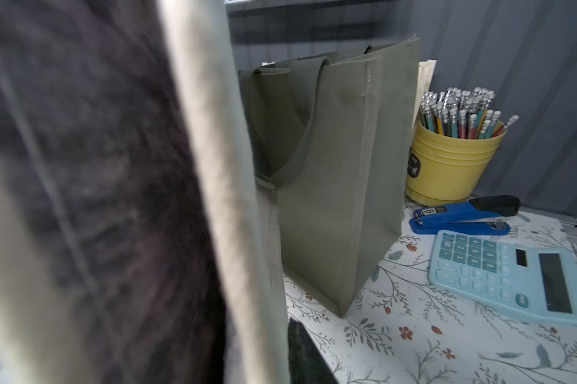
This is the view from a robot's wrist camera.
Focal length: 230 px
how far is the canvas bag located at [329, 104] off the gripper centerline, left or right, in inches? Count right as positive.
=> 3
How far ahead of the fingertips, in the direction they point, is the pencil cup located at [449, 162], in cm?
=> 31
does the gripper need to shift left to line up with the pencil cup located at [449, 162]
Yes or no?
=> No
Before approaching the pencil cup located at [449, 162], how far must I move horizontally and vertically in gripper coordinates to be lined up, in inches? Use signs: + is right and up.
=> [12, -1]
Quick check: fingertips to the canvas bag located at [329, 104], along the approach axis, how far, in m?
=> 0.20
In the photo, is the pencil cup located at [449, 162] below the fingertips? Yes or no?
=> No
